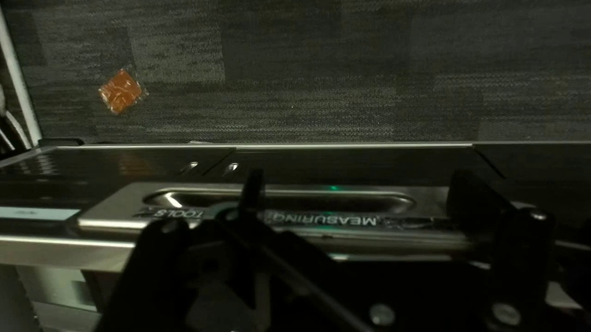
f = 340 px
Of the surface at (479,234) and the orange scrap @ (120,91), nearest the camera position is the surface at (479,234).
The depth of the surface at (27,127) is 120 centimeters.
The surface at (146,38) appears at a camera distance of 103 centimeters.
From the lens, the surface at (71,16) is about 105 centimeters away.
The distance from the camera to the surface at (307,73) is 98 centimeters.
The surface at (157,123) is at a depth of 112 centimeters.
